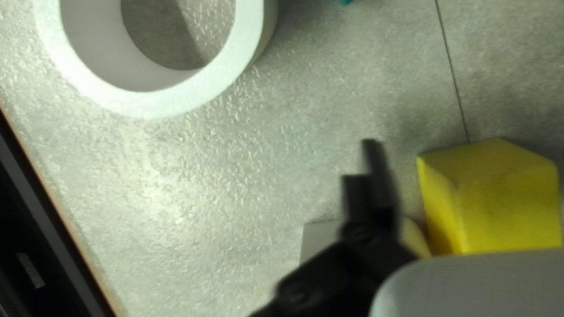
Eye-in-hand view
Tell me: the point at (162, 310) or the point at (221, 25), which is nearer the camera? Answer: The point at (221, 25).
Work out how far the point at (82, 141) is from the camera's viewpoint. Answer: 188 mm.
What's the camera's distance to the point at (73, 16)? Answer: 137 mm.
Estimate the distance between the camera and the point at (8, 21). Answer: 174 mm.
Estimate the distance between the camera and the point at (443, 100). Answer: 168 mm.
